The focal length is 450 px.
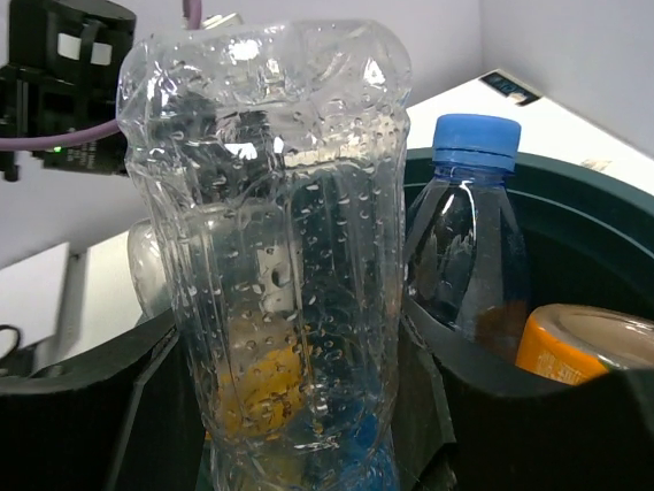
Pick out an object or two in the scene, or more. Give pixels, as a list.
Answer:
- clear unlabelled bottle (276,259)

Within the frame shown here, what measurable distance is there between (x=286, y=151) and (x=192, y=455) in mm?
78

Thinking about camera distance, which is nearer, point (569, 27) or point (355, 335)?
point (355, 335)

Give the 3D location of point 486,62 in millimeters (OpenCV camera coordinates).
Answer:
(266, -304, 746)

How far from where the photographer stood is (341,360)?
0.366 feet

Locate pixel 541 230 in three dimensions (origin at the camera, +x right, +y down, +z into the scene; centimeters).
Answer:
(9.7, -0.7, 20.3)

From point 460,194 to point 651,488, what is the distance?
0.528ft

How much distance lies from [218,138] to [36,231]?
2.370 feet

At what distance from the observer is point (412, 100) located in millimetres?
754

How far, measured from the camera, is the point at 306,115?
98 mm

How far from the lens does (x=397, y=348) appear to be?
0.117 metres

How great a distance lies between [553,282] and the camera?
0.687ft

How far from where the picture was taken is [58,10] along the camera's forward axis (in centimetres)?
26.6

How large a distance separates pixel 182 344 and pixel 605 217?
0.540ft

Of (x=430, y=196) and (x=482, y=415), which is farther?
(x=430, y=196)

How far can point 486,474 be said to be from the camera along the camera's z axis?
6.1cm

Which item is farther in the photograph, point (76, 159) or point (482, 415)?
point (76, 159)

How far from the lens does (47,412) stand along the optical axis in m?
0.052
